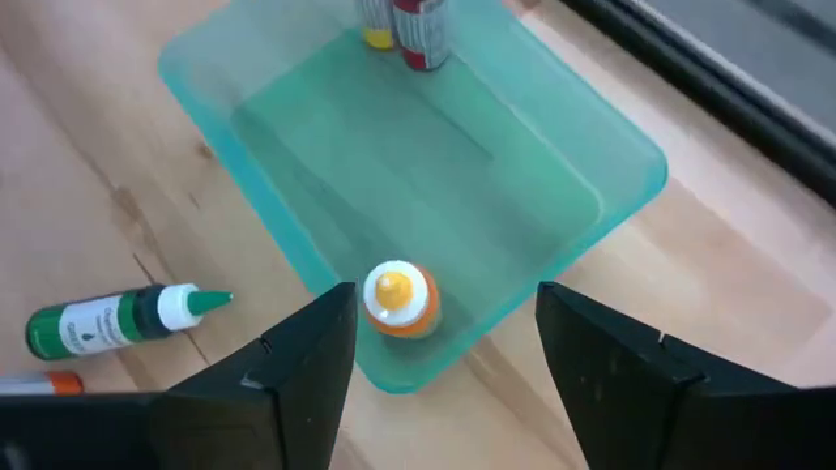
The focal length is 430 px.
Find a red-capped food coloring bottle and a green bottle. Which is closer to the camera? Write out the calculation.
Red-capped food coloring bottle: at (431, 56), depth ≈ 29.8 cm
Green bottle: at (88, 327), depth ≈ 25.2 cm
Compare the depths: 25.2 < 29.8
Answer: green bottle
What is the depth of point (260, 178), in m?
0.305
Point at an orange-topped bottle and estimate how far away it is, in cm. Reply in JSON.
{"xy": [399, 286], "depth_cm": 17.3}
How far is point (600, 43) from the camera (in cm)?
30.8
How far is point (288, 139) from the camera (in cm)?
31.1
